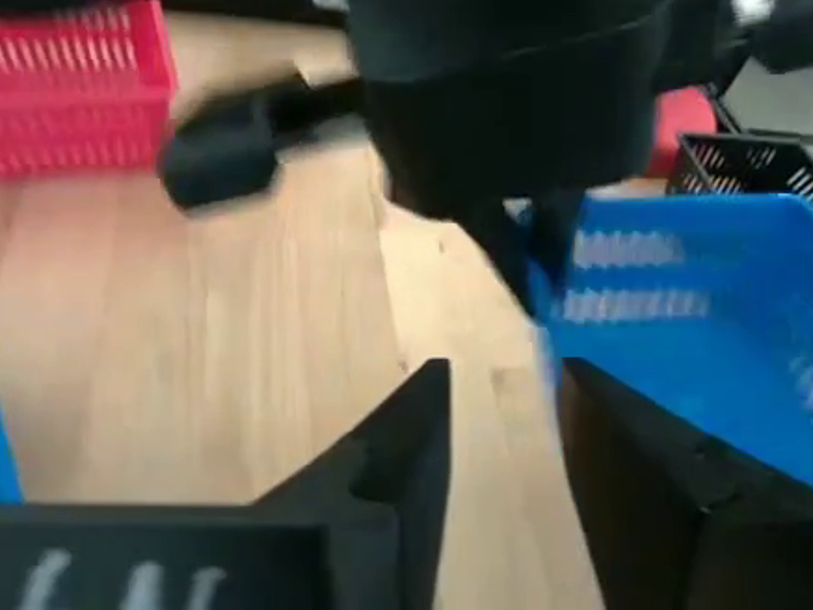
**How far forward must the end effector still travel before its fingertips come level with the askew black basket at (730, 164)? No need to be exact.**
34 cm.

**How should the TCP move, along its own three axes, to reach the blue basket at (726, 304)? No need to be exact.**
11 cm right, 5 cm down, 15 cm forward.

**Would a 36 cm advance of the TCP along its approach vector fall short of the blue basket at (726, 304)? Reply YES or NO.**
NO.

